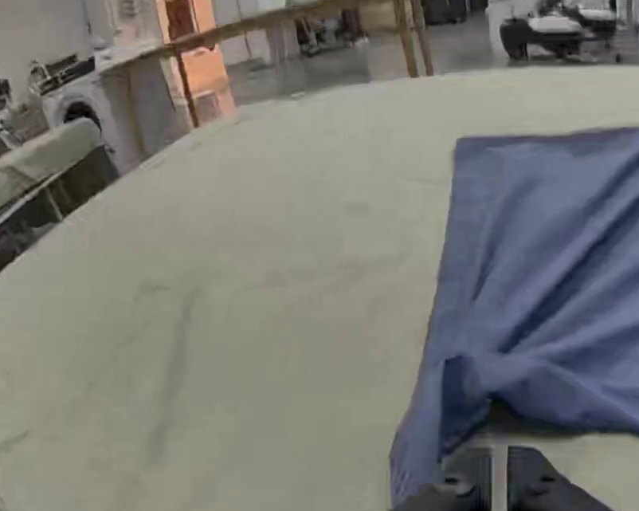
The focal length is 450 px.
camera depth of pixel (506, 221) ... 35.7 cm
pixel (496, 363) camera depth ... 19.7 cm
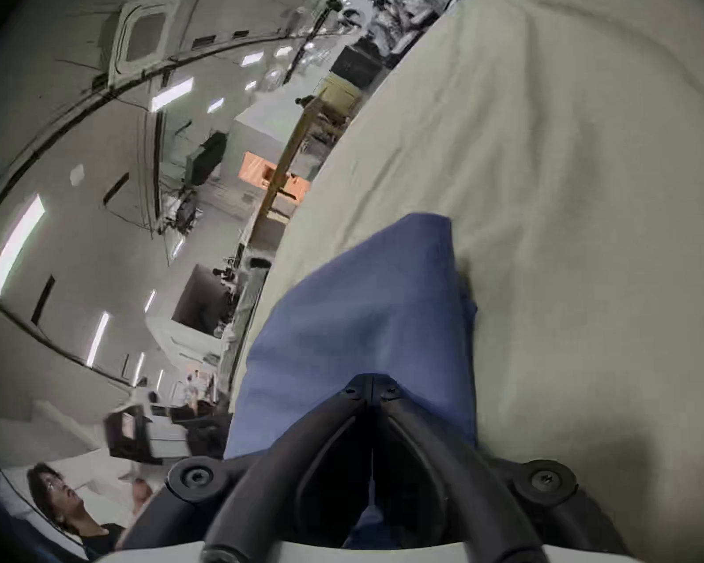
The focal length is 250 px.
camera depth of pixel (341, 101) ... 634.6 cm
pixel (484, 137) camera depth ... 12.1 cm
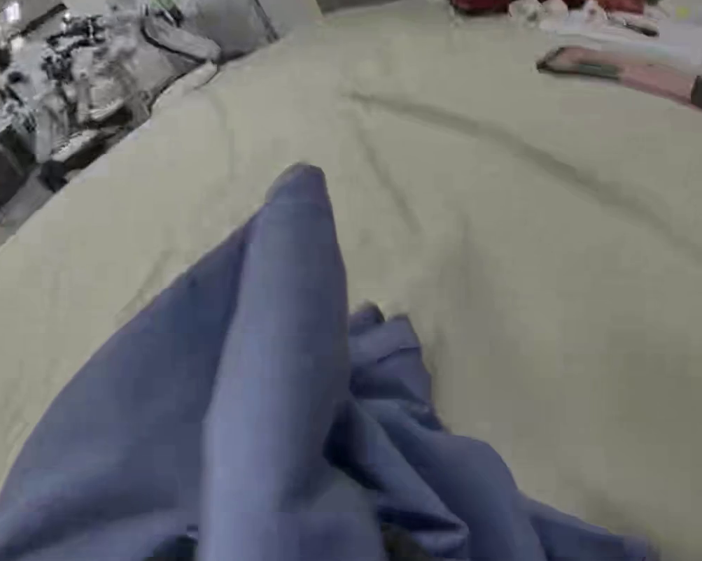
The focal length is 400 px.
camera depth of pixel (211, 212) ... 31.7 cm
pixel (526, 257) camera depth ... 17.9 cm
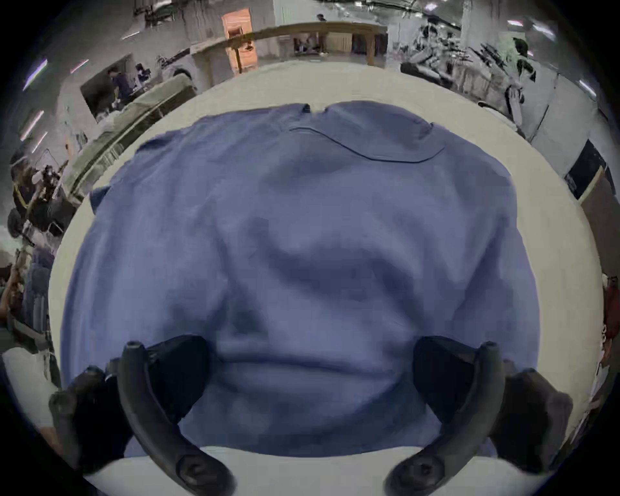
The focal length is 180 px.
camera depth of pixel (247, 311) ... 8.1 cm
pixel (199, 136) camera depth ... 17.1 cm
